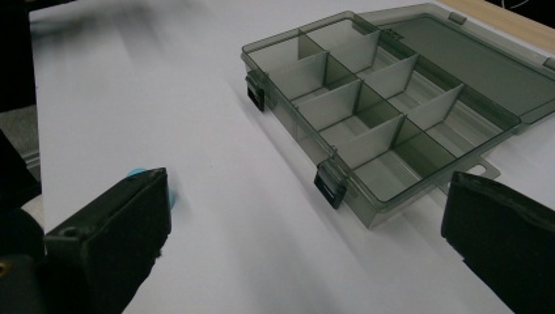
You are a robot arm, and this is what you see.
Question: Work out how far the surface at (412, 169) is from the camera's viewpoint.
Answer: 0.22 m

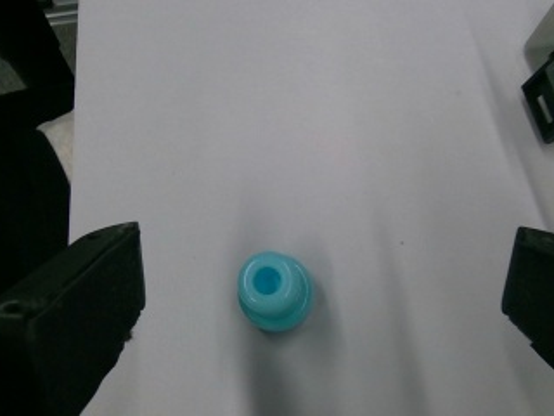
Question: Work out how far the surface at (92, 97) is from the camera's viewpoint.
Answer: 0.18 m

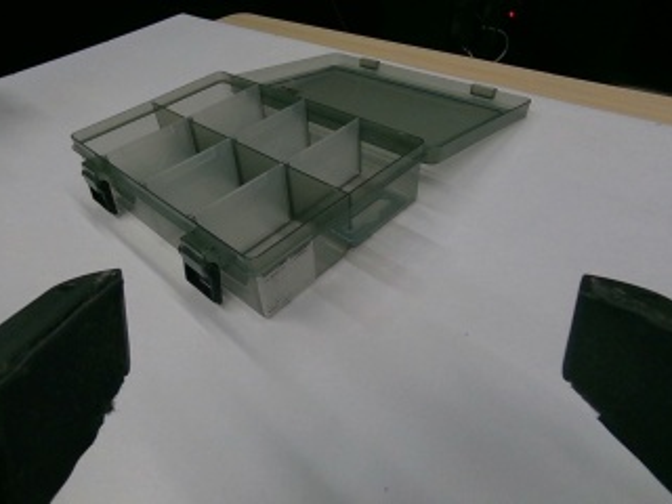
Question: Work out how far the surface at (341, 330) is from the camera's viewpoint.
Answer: 0.21 m

